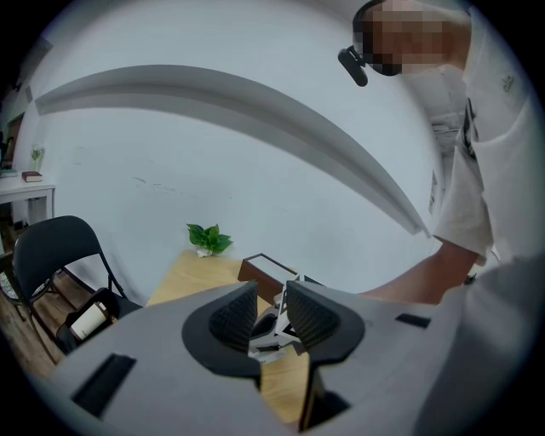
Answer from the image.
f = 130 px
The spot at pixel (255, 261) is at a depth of 515mm.
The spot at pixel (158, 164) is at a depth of 457mm.
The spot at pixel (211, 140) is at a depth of 505mm.
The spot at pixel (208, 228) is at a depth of 534mm.
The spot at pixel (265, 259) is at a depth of 557mm.
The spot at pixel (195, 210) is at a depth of 544mm.
